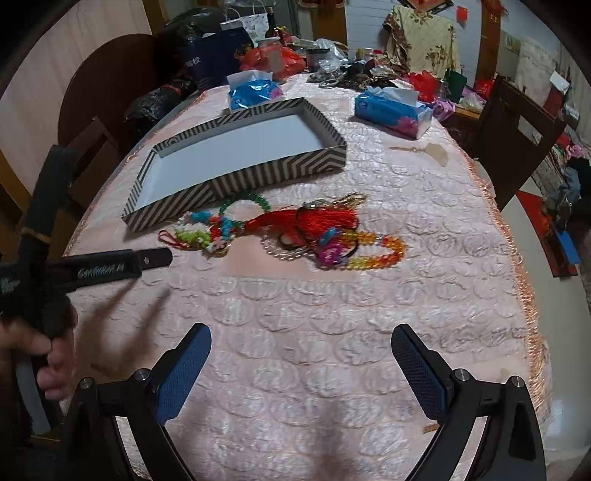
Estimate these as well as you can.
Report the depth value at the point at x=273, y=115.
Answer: 38.9 centimetres
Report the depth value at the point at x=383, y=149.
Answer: 30.9 centimetres
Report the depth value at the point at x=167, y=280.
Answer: 23.0 centimetres
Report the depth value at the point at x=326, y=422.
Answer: 14.5 centimetres
